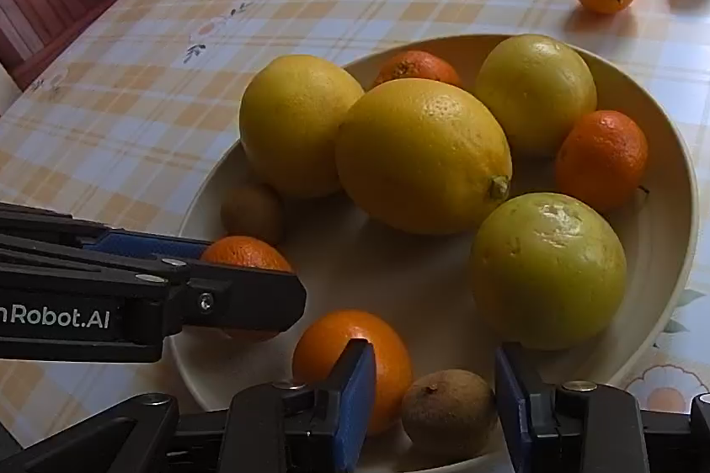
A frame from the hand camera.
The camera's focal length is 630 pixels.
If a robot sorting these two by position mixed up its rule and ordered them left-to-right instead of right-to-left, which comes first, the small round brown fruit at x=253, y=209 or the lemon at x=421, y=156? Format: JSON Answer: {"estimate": "the small round brown fruit"}
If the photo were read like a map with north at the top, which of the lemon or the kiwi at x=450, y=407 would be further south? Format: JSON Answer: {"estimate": "the kiwi"}
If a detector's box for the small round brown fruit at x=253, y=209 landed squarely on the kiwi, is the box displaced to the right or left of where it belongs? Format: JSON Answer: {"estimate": "right"}
